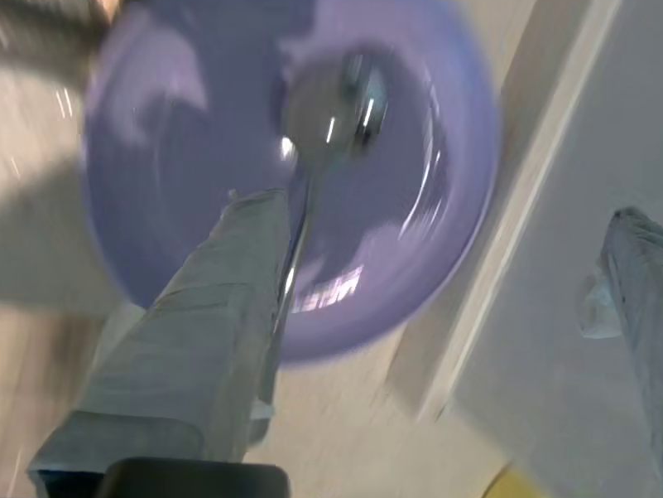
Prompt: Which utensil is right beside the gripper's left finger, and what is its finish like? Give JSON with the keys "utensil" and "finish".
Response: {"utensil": "spoon", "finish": "shiny metal"}

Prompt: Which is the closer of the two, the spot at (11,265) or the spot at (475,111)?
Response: spot at (11,265)

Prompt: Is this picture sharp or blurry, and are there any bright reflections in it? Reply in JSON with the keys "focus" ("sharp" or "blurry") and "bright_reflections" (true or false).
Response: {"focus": "blurry", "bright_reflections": true}

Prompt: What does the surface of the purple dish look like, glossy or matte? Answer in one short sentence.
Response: The purple dish has a smooth, glossy surface with shiny highlights.

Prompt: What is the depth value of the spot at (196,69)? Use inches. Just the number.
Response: 9.2

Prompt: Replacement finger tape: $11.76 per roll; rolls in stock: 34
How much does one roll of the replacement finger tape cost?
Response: $11.76 per roll

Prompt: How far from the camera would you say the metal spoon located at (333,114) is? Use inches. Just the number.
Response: 10.5

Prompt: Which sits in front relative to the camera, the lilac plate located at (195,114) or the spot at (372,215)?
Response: lilac plate located at (195,114)

